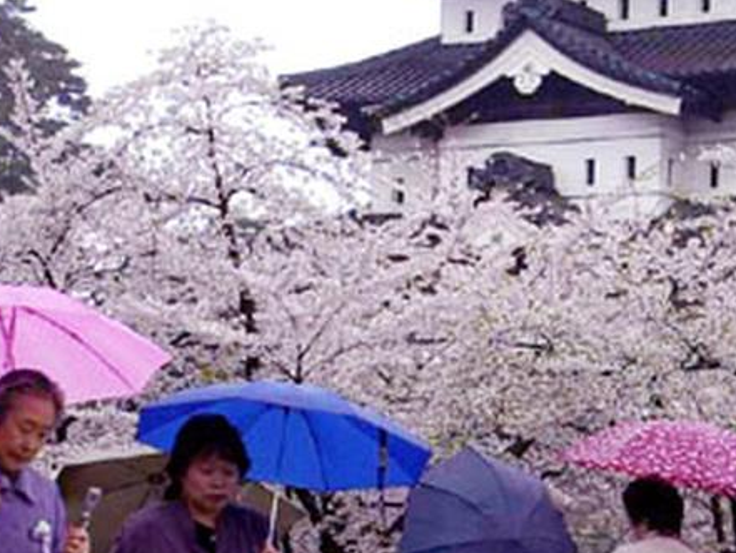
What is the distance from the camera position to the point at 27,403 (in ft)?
24.3

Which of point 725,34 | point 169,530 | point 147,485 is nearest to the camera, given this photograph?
point 169,530

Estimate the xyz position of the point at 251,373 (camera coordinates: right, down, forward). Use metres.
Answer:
(-0.93, 0.77, 21.69)

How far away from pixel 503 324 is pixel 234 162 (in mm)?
2668

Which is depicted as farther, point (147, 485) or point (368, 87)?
point (368, 87)

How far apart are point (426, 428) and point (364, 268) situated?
4.65 ft

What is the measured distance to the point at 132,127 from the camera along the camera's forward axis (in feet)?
73.4

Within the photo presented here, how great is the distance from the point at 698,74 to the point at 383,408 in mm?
16115

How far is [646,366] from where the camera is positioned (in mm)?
21048

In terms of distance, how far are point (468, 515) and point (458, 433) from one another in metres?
12.9

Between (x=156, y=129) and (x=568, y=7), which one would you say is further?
(x=568, y=7)

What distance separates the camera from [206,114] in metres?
22.2

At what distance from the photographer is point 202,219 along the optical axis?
22629 millimetres

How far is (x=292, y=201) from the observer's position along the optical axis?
22.5 m

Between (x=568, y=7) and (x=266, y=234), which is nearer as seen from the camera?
(x=266, y=234)

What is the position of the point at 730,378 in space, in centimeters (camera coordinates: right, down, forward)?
(280, 78, 2098)

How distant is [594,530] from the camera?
2231 cm

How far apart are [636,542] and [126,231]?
13.4 meters

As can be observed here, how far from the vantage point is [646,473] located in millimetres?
9672

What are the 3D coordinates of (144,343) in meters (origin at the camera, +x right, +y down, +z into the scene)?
(-0.70, 0.21, 8.61)

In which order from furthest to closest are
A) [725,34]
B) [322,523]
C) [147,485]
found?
[725,34] → [322,523] → [147,485]

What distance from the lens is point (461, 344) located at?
21.4m

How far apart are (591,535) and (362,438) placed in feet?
45.4
